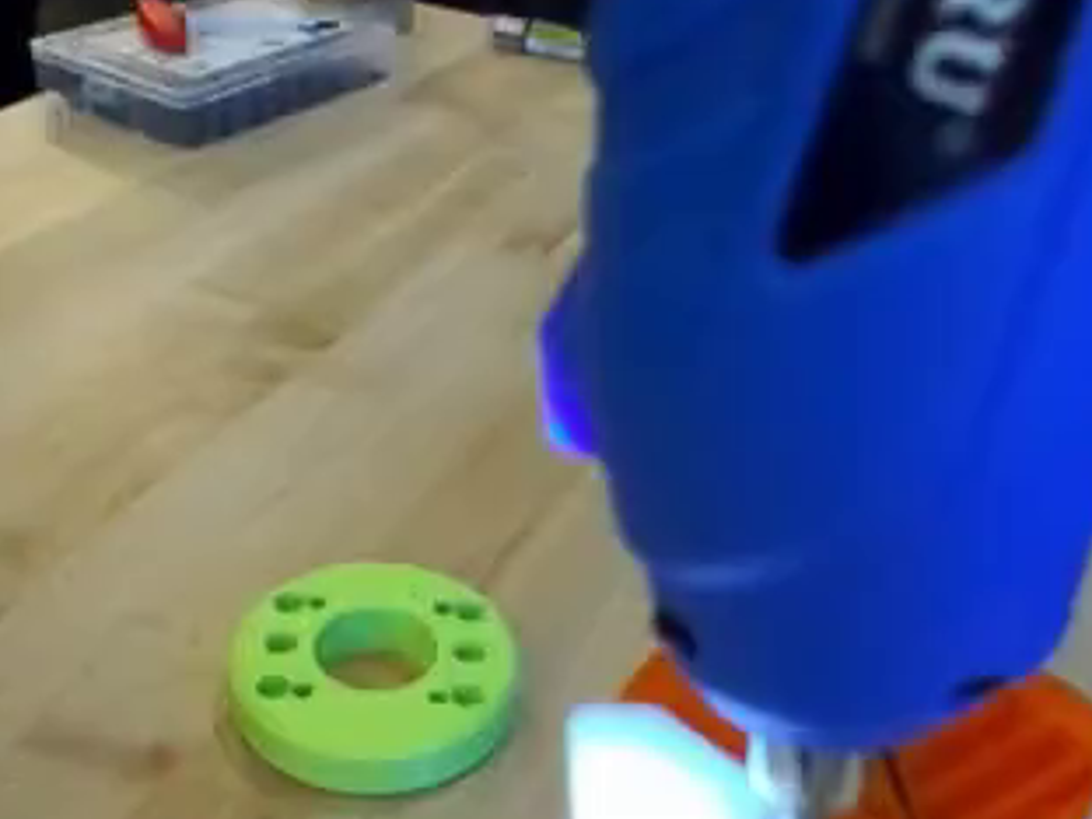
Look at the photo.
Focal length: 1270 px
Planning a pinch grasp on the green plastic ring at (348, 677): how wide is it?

Approx. 85 mm.

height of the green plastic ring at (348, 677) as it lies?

Approx. 21 mm.

